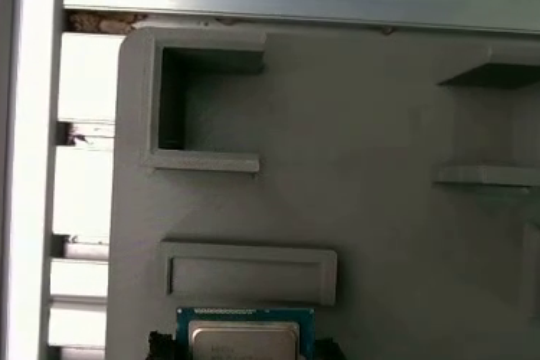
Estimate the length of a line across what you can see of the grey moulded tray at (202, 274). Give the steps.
Actual span ≈ 5.6 cm
Opposite edges: (161, 271), (335, 280)
Span in pixels = sqrt((335 - 161)^2 + (280 - 271)^2) = 174 px
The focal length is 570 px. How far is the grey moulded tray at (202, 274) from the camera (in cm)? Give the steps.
Depth = focal length * actual span / span in pixels = 570 * 5.6 / 174 = 18.3 cm
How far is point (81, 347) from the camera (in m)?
0.20
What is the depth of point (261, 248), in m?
0.18
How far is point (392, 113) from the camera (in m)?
0.19
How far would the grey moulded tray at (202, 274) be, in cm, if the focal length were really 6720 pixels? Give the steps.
Depth = focal length * actual span / span in pixels = 6720 * 5.6 / 174 = 216.3 cm
